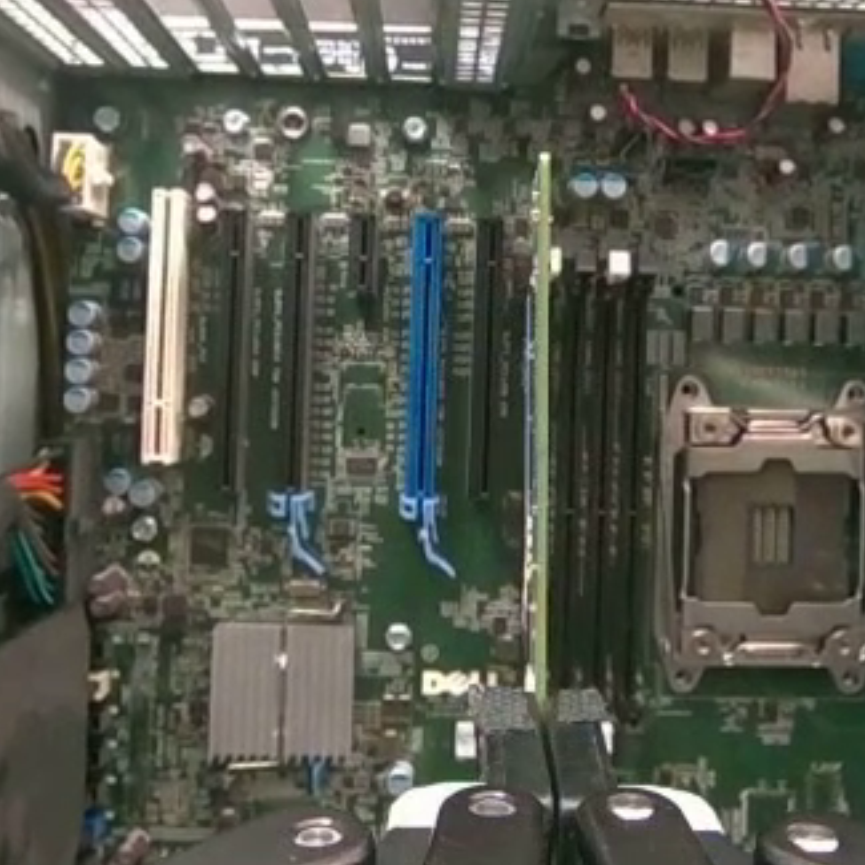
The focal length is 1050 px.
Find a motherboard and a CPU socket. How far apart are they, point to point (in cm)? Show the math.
Motherboard: at (469, 392), depth ≈ 33.9 cm
CPU socket: at (775, 578), depth ≈ 34.2 cm
Offset in the image plane ≈ 11.7 cm
Depth offset = 34.2 - 33.9 = 0.3 cm
Total distance = sqrt(offset in the image plane^2 + depth offset^2) = sqrt(11.7^2 + 0.3^2) = 11.7 cm
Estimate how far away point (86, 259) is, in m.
0.337
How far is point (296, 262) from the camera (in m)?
0.333
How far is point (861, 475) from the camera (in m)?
0.343
